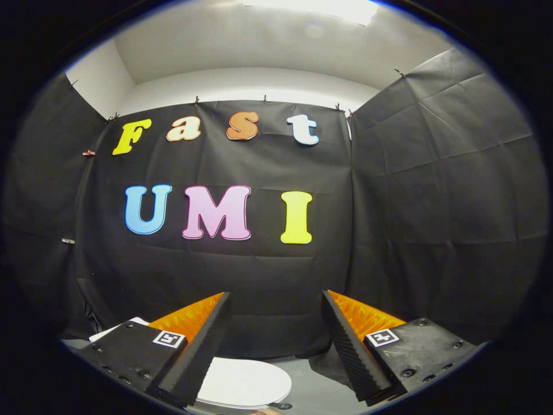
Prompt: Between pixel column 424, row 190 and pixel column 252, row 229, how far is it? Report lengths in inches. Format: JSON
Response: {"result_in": 30.1}

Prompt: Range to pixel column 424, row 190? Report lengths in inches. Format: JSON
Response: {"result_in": 20.8}

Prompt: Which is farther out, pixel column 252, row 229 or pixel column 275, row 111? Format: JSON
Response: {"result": "pixel column 275, row 111"}

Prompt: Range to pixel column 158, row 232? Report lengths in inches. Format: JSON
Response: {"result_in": 33.0}

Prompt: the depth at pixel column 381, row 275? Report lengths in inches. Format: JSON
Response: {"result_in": 27.6}

